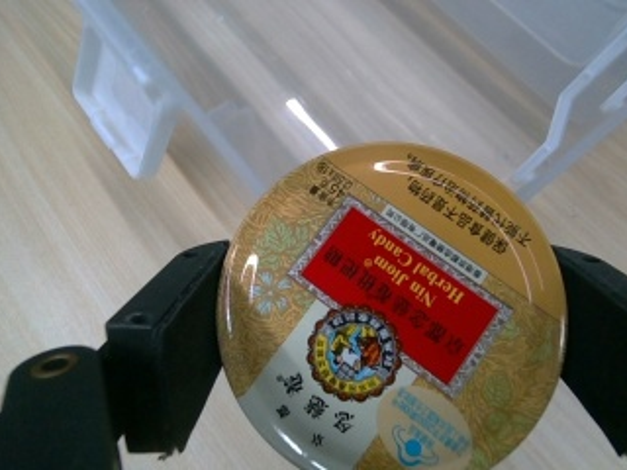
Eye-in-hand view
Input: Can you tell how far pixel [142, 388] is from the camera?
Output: roughly 6.5 cm
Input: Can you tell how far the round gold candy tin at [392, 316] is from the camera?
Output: roughly 7.1 cm
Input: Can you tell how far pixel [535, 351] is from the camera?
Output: roughly 6.8 cm
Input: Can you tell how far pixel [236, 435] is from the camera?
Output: roughly 21.8 cm
